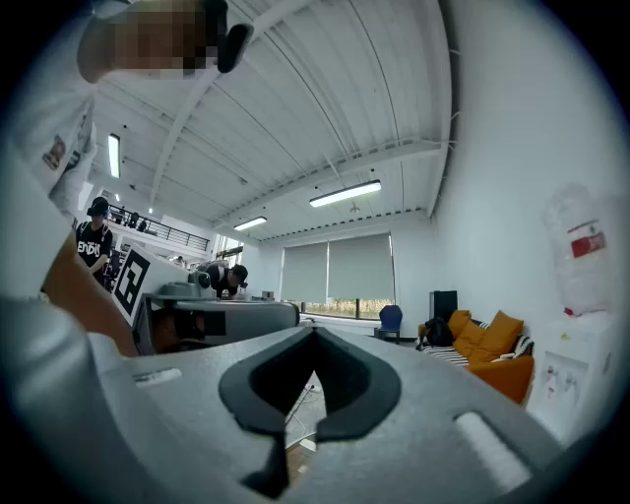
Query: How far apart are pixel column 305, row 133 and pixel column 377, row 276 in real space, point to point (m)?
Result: The distance is about 3.344m.
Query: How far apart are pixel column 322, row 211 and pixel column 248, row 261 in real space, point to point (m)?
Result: The distance is about 3.854m.
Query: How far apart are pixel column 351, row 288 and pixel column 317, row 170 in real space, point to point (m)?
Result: The distance is about 2.940m.
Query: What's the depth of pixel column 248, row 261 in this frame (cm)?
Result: 569.9cm, roughly.
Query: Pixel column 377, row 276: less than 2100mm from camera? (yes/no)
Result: No
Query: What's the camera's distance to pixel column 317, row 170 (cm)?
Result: Its depth is about 229.2cm.
